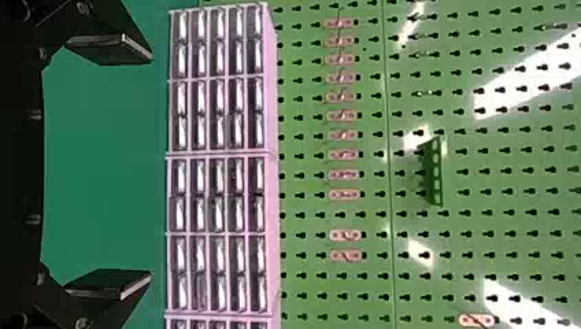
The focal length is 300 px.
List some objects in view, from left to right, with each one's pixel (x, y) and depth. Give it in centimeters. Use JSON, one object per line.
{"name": "pink pegboard hook", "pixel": [335, 154], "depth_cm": 75.2}
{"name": "pink pegboard hook", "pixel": [336, 255], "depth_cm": 73.1}
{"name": "pink pegboard hook", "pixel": [337, 235], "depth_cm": 73.5}
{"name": "pink pegboard hook", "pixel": [344, 195], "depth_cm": 74.0}
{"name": "pink pegboard hook", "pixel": [345, 115], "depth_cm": 75.6}
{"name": "pink pegboard hook", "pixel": [347, 174], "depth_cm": 74.4}
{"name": "green pegboard", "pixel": [459, 192], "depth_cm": 72.4}

